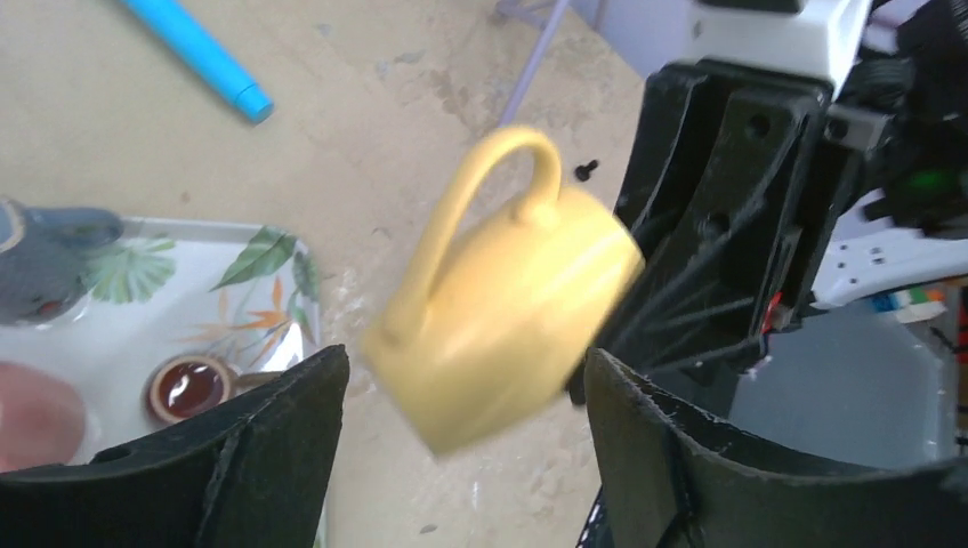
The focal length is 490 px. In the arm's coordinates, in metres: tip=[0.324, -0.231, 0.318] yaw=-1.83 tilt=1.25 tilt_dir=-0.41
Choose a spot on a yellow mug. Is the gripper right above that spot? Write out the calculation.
Yellow mug: pixel (503, 332)
Going straight down, the gripper lands at: (433, 374)
Gap right in the image ≈ 0.020 m
Gap up in the image ≈ 0.015 m
Image right, in the arm's axes = (cos(yaw), sin(yaw)) = (cos(-1.83), sin(-1.83)) = (-0.256, -0.967)
Image up, in the arm's axes = (-sin(yaw), cos(yaw)) = (0.967, -0.256)
Move = gap right · image right + gap up · image up = 0.020 · (-0.256, -0.967) + 0.015 · (0.967, -0.256) = (0.009, -0.023) m
Target = tip + move = (0.324, -0.231) + (0.009, -0.023) = (0.333, -0.254) m
Length of the move = √(0.009² + (-0.023)²) = 0.025 m
Lined up (within 0.02 m)? 0.025 ≥ 0.02, so no
